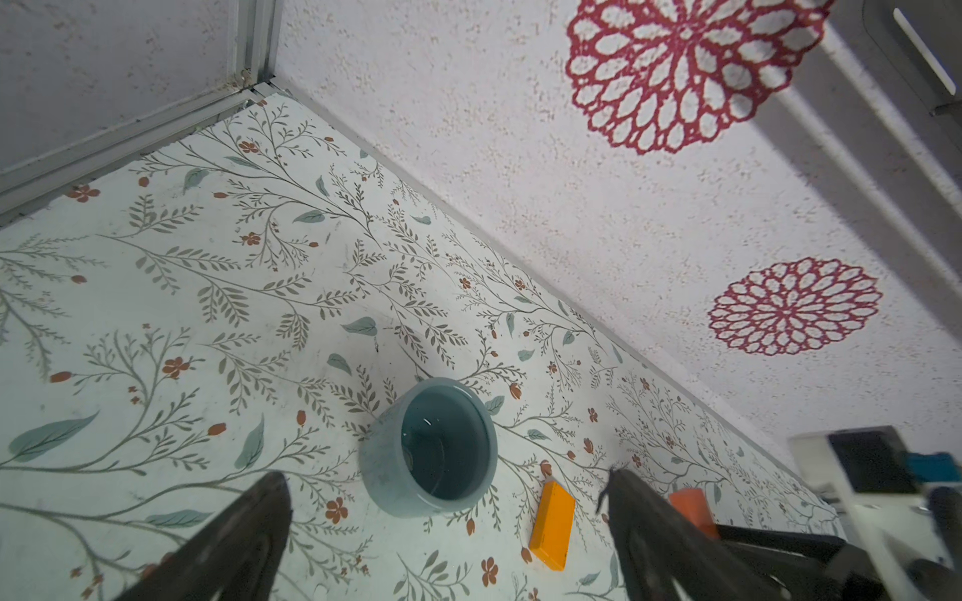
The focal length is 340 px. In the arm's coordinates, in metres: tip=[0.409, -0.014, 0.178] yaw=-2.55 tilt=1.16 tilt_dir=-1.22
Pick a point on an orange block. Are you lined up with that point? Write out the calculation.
Orange block: pixel (556, 510)
Going straight down, the gripper lands at: (315, 531)
Error right in the image ≈ 0.200 m
Error up in the image ≈ 0.018 m
Image right, in the arm's axes = (cos(yaw), sin(yaw)) = (cos(-2.55), sin(-2.55)) = (-0.830, -0.558)
Image up, in the arm's axes = (-sin(yaw), cos(yaw)) = (0.558, -0.830)
Move = error right × image right + error up × image up = 0.200 × (-0.830, -0.558) + 0.018 × (0.558, -0.830) = (-0.156, -0.127) m
Target = tip + move = (0.409, -0.014) + (-0.156, -0.127) = (0.253, -0.141) m
Distance to move = √((-0.156)² + (-0.127)²) = 0.201 m
Lined up (within 0.02 m)? 0.201 ≥ 0.02, so no
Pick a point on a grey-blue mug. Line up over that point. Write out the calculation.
Grey-blue mug: pixel (429, 447)
Going straight down, the gripper lands at: (315, 531)
Error right in the image ≈ 0.074 m
Error up in the image ≈ 0.055 m
Image right, in the arm's axes = (cos(yaw), sin(yaw)) = (cos(-2.55), sin(-2.55)) = (-0.830, -0.558)
Image up, in the arm's axes = (-sin(yaw), cos(yaw)) = (0.558, -0.830)
Move = error right × image right + error up × image up = 0.074 × (-0.830, -0.558) + 0.055 × (0.558, -0.830) = (-0.031, -0.087) m
Target = tip + move = (0.409, -0.014) + (-0.031, -0.087) = (0.378, -0.101) m
Distance to move = √((-0.031)² + (-0.087)²) = 0.092 m
Lined up to begin with (within 0.02 m)? 0.092 ≥ 0.02, so no
